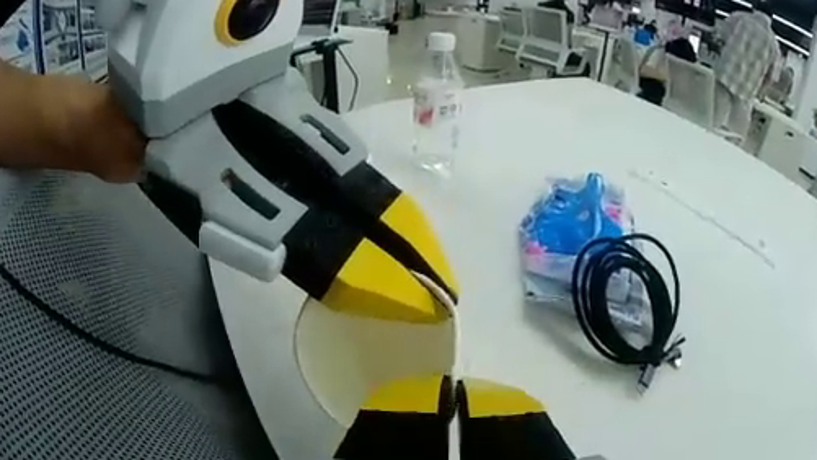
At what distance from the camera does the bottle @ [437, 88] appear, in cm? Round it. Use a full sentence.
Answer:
The camera is separated from the bottle @ [437, 88] by 38 cm.
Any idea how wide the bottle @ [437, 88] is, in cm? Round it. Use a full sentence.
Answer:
Edge to edge, the bottle @ [437, 88] spans 6 cm.
